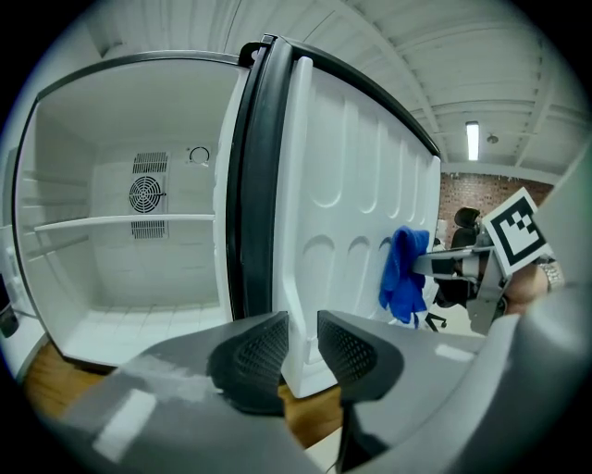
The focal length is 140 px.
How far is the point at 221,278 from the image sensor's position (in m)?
0.14

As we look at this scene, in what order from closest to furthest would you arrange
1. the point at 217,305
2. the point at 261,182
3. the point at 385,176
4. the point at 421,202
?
the point at 261,182 < the point at 385,176 < the point at 421,202 < the point at 217,305

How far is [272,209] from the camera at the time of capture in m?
0.11

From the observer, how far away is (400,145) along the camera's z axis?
0.17 m

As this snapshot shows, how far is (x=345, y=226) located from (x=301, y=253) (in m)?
0.06

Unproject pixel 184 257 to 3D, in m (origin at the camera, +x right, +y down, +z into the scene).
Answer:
(-0.287, 0.041, 0.283)

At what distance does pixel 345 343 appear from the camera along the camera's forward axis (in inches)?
2.84

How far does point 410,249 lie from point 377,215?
0.07m

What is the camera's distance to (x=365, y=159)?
0.484 ft

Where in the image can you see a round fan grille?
[145, 193]

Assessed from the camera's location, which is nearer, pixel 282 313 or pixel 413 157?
pixel 282 313

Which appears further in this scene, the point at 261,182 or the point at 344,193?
the point at 344,193

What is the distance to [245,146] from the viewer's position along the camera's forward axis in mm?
92

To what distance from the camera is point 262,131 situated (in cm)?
9.0

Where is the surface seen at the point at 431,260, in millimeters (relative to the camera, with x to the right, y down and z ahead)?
(171, 26, 144)

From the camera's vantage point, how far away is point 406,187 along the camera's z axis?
0.633 feet

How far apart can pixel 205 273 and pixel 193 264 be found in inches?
1.51

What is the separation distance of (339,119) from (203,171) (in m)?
0.31
